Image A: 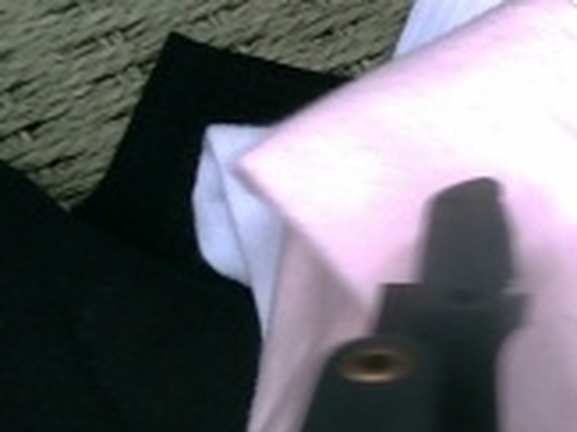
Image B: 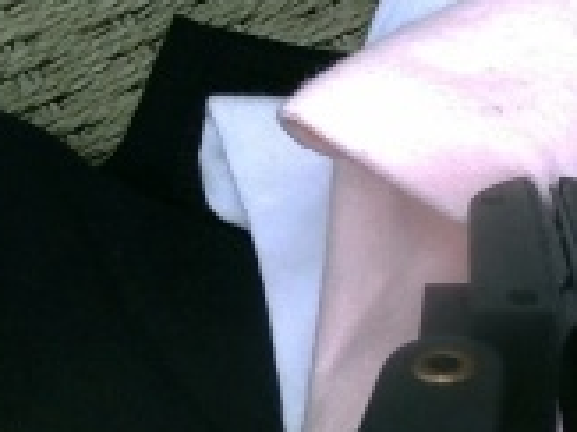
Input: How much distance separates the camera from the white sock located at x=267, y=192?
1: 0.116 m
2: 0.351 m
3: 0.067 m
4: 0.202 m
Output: 4
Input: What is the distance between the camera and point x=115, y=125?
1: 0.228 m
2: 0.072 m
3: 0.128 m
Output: 1
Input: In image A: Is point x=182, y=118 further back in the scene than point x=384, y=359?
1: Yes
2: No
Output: 1
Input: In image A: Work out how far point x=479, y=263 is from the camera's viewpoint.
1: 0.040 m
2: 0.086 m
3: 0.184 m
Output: 2
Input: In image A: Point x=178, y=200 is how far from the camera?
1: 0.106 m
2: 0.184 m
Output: 2
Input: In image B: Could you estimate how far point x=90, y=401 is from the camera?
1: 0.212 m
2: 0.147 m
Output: 1
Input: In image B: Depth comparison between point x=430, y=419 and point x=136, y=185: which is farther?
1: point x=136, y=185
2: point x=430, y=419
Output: 1
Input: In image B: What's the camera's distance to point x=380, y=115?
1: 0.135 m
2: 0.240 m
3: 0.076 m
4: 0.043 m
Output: 1
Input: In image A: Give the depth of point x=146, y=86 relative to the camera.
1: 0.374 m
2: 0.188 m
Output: 2
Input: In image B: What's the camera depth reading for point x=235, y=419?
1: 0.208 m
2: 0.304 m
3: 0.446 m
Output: 1
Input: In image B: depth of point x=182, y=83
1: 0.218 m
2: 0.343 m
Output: 1
